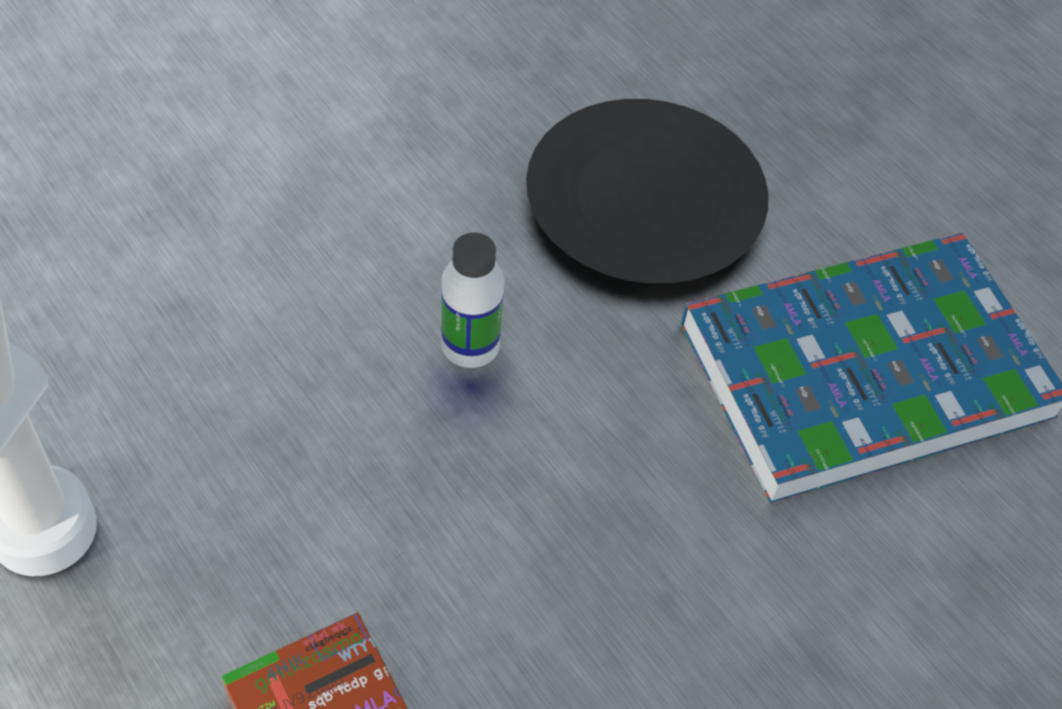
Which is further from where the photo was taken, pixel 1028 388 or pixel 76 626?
pixel 1028 388

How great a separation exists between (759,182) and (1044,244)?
0.24 m

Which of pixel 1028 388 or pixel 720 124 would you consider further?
pixel 720 124

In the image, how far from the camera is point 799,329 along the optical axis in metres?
1.06

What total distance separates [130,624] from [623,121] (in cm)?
57.0

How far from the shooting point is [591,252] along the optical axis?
3.637 feet

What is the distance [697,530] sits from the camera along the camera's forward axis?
0.99 m

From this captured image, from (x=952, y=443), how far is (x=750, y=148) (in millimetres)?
315

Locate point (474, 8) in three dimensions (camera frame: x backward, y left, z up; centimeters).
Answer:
(-127.6, 5.1, 31.2)

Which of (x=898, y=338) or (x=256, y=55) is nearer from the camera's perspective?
(x=898, y=338)

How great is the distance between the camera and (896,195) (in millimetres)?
1178

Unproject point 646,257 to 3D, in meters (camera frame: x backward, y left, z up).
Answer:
(-1.113, -0.091, 0.076)

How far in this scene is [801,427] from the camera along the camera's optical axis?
1009mm

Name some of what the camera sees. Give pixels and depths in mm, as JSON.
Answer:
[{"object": "bottle", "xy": [472, 302], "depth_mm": 990}, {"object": "plate", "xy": [647, 191], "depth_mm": 1159}]

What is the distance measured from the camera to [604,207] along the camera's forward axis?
45.14 inches

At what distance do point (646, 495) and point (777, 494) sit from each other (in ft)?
0.30

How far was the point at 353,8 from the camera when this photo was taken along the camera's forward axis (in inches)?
49.89

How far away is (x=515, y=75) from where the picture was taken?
123.2 cm
